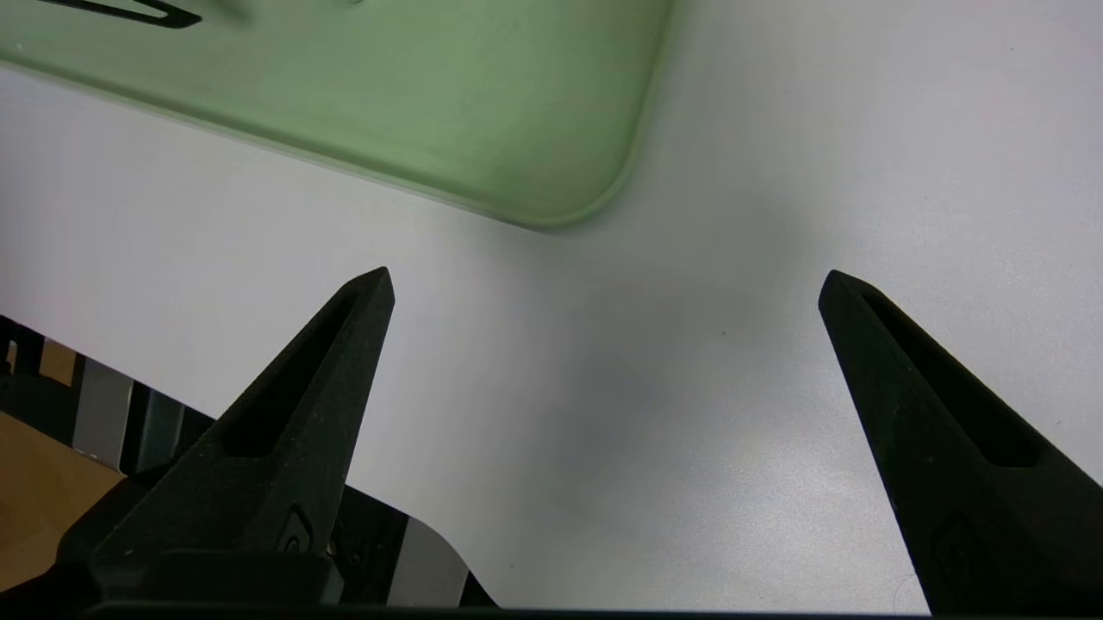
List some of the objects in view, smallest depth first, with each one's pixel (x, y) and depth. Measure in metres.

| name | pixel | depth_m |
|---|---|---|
| black plastic object | [992, 517] | 0.065 |
| green plastic tray | [524, 112] | 0.217 |
| black plastic object | [367, 536] | 0.385 |
| black plastic object | [154, 420] | 0.445 |
| black plastic object | [47, 405] | 0.480 |

